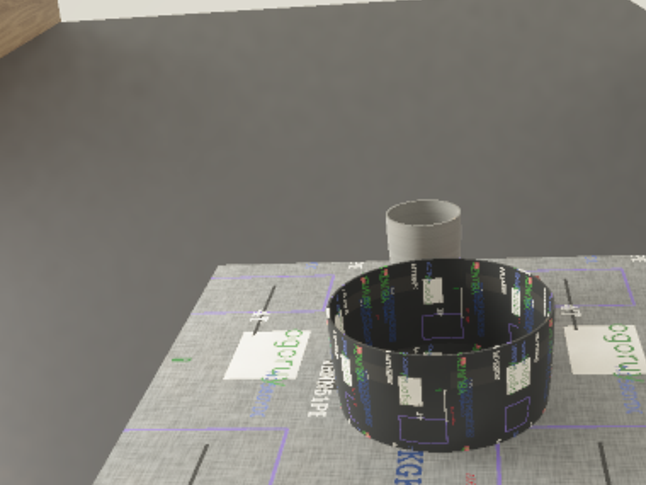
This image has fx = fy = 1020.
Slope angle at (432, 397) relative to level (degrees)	88
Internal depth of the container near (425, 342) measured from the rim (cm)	5.7
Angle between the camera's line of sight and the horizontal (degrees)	21
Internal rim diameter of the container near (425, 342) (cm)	12.6
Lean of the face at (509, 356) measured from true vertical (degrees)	0
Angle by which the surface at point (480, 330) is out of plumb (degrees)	6
